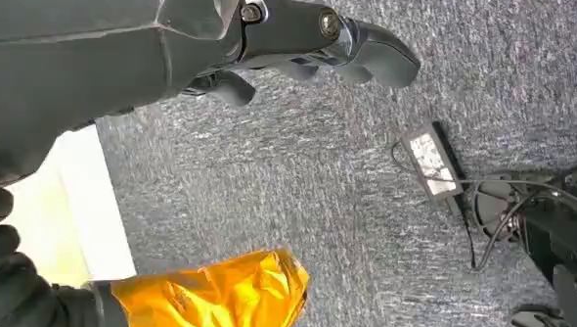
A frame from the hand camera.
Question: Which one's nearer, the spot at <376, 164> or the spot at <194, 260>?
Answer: the spot at <376, 164>

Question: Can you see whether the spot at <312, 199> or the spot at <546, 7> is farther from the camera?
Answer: the spot at <312, 199>

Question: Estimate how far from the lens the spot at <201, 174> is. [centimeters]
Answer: 101.7 centimeters

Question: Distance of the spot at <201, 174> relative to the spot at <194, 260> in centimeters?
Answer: 25.6 centimeters

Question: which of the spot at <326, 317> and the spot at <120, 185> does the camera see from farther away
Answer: the spot at <120, 185>

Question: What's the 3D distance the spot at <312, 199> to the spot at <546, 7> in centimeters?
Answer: 48.8 centimeters

